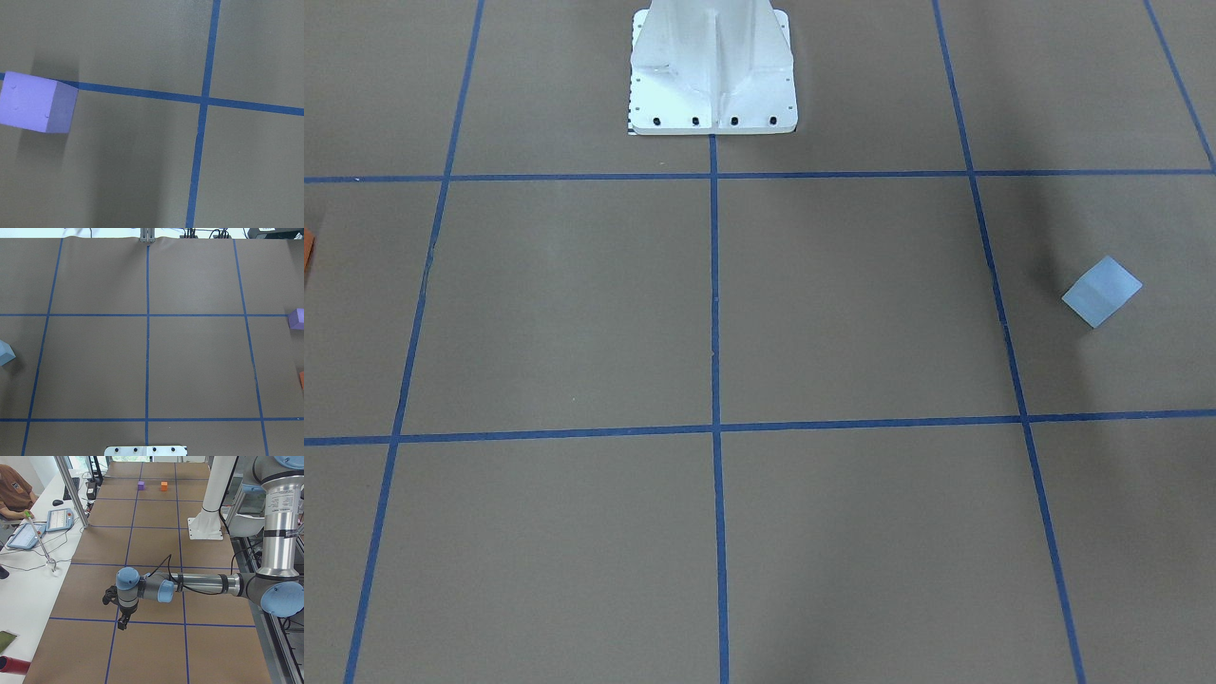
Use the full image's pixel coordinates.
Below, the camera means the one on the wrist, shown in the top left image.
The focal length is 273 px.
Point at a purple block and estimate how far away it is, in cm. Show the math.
Position in the image: (36, 104)
Edge pixels: (31, 129), (42, 77)
Apparent size = sqrt((42 - 31)^2 + (129 - 77)^2) = 53 px
Real size ≈ 6.0 cm
Distance = focal length * real size / apparent size = 273 * 6.0 / 53 = 30.9 cm
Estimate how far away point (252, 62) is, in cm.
37.1
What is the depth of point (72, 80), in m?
0.37
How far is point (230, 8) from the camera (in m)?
0.38
